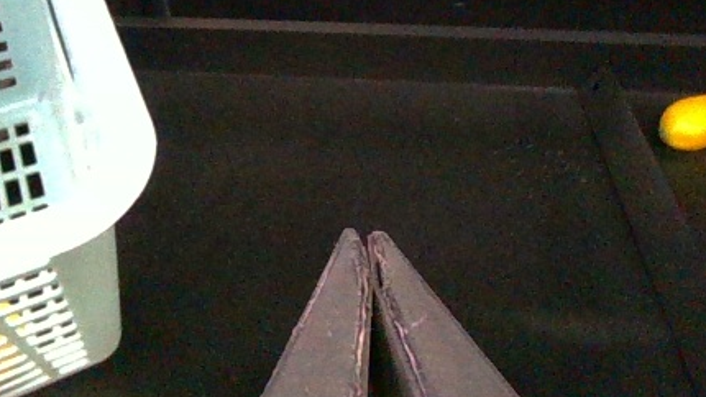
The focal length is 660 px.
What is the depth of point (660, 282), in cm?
58.4
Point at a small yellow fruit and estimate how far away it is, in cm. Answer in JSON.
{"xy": [695, 123], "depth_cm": 71.0}
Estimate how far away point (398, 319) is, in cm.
7.9
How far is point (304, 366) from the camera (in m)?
0.072
